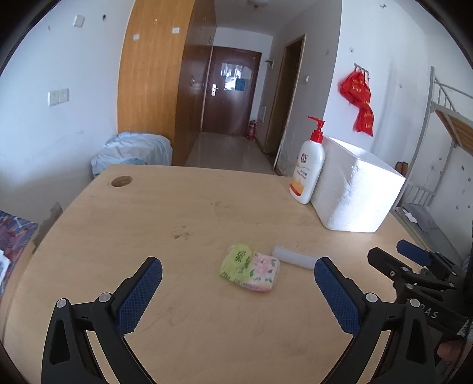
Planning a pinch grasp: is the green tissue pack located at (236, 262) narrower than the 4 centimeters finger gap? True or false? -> false
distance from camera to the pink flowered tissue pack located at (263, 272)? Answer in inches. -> 9.0 inches
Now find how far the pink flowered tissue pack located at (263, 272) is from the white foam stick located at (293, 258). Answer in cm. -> 6.2 centimeters
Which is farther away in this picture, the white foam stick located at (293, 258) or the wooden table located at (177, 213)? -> the wooden table
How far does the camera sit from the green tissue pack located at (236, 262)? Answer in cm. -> 23.3 centimeters
